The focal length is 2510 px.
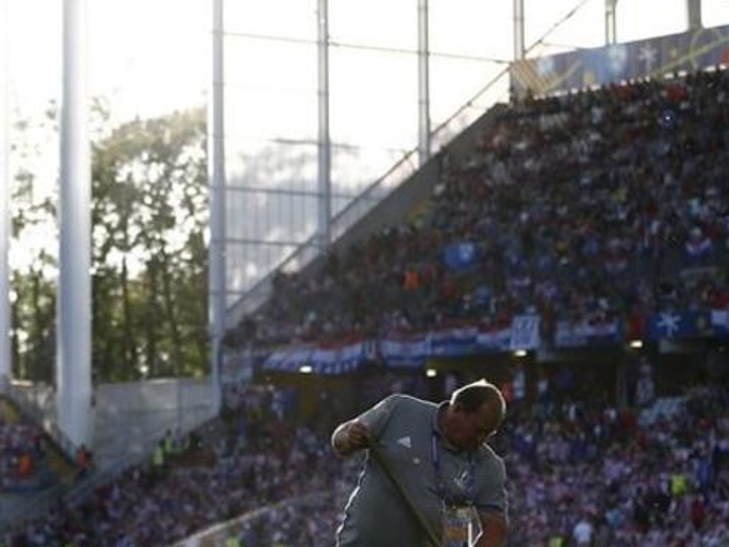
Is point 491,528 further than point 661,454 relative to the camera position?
No

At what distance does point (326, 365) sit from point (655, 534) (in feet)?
55.5

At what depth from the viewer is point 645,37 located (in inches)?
2856

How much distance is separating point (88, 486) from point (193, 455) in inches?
131

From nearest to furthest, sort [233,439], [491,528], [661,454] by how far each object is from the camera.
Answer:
[491,528], [661,454], [233,439]

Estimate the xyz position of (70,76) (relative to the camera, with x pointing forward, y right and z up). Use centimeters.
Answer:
(6896, -811, 544)

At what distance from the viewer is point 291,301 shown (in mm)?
70669

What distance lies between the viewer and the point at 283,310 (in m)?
70.6

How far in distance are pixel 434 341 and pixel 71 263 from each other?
38.4ft

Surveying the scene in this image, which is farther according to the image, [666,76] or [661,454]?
[666,76]

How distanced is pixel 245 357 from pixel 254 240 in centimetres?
563

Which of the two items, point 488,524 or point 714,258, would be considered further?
point 714,258

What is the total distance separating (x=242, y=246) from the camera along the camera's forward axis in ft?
240

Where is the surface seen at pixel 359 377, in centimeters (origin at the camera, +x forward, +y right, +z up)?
(6793, -14, -280)

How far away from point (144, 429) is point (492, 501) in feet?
200

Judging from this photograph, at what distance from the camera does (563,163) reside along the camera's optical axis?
67.6 metres

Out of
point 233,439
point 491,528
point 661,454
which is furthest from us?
point 233,439

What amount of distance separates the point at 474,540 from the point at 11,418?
6139 cm

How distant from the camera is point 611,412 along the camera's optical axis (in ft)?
193

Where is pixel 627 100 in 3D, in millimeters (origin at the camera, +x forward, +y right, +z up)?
(68662, 7092, 4690)

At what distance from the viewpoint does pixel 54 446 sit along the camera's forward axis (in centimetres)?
7166

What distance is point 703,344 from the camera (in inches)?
2371

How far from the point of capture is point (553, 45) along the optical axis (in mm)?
78975
